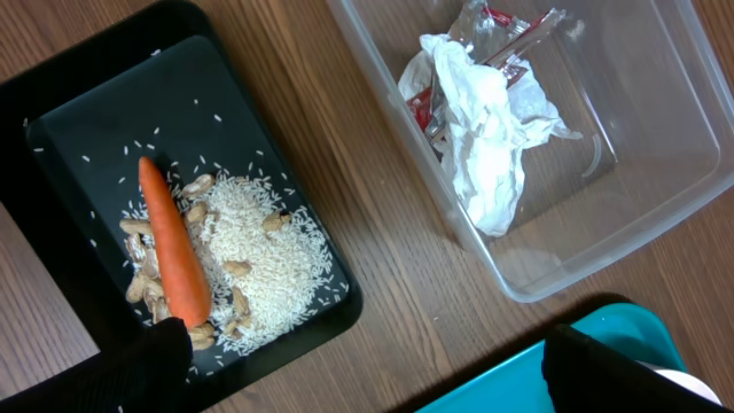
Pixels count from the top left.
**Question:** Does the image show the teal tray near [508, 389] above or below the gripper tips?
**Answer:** below

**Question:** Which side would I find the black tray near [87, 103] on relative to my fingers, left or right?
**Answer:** left

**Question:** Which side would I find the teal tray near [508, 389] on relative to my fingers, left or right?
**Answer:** right

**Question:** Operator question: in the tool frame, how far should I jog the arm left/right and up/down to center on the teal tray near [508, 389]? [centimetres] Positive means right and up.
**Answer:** 12.7, -21.9

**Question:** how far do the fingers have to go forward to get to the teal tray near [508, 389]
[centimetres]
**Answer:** 15.5

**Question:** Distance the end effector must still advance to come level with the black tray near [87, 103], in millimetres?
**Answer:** 226

